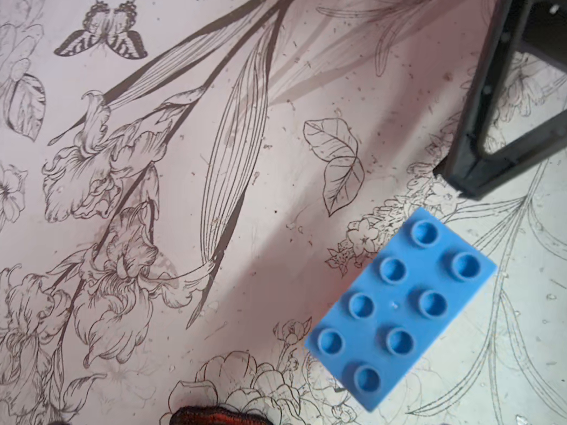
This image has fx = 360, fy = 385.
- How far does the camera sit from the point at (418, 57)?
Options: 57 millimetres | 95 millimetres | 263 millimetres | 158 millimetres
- 263 millimetres
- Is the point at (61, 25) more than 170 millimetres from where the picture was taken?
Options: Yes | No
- Yes
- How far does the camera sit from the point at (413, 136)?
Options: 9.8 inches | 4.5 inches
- 9.8 inches
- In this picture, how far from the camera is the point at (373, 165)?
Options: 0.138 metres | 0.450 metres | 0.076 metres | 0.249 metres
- 0.249 metres
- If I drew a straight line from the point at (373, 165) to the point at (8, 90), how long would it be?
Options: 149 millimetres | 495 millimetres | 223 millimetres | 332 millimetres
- 332 millimetres
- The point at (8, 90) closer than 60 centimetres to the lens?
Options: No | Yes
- Yes
